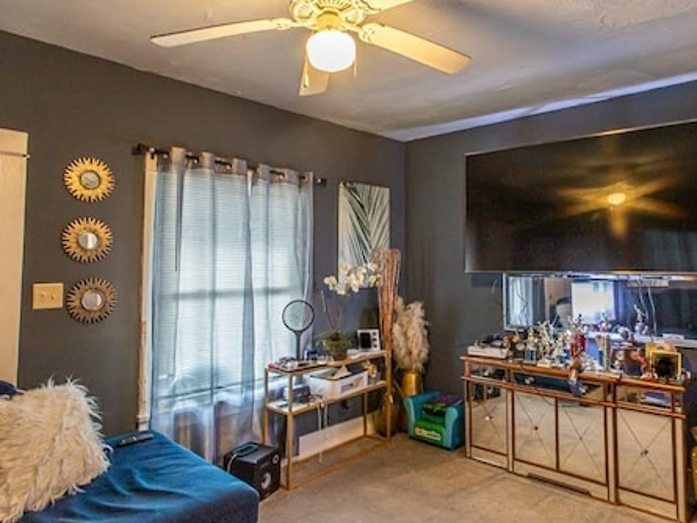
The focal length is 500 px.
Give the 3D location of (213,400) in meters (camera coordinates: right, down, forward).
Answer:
(-0.81, 0.84, 3.16)

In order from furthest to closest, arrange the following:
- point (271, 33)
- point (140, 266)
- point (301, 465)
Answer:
1. point (301, 465)
2. point (140, 266)
3. point (271, 33)

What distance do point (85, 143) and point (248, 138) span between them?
1.00 m

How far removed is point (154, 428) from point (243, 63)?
2.10 meters

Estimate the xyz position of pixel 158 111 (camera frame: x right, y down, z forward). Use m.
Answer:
(-1.11, -0.89, 3.00)

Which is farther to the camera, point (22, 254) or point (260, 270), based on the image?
point (260, 270)

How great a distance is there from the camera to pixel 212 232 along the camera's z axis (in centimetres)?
313

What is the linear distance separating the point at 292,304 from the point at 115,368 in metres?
1.12

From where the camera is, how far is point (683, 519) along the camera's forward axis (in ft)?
8.51

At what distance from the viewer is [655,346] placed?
9.24 feet

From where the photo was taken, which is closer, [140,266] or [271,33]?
[271,33]

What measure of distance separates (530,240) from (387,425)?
1.80 m

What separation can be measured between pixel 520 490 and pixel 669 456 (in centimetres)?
87

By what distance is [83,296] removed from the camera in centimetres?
273

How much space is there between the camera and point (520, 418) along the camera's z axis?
10.8 ft

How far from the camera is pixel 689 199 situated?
8.88ft

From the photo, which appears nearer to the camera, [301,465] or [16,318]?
[16,318]

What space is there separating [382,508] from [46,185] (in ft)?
8.13

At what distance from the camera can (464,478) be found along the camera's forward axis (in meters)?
3.24

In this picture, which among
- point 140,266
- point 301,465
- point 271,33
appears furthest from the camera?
point 301,465

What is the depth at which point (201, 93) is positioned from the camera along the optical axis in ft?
10.4

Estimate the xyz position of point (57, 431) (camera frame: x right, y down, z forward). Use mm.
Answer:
(-1177, 687, 2172)

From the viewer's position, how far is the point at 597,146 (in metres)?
3.07
